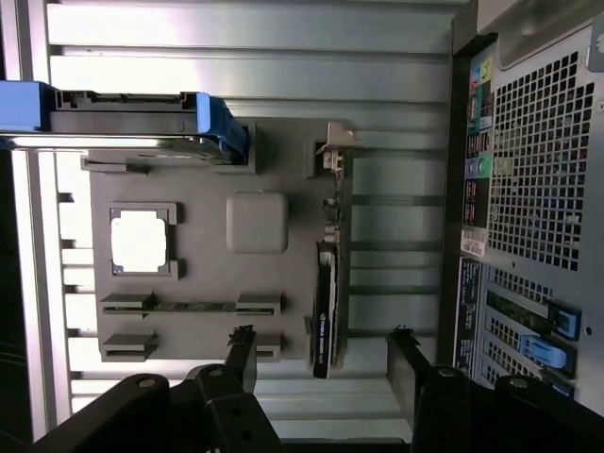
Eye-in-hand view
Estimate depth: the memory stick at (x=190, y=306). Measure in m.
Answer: about 0.308 m
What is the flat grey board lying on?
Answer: The flat grey board is lying on a ridged metal surface.
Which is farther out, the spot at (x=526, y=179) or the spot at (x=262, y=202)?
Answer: the spot at (x=526, y=179)
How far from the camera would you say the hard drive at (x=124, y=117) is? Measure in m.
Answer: about 0.158 m
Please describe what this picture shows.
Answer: A black two-fingered gripper is held over a grey mock-up of a computer motherboard on a ridged metal surface, with perforated metal computer hardware to the right and a part with blue ends at the upper left.
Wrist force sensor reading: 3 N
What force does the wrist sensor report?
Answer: It reports 3 N.
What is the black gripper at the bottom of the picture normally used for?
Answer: It is normally used for grasping and moving objects.
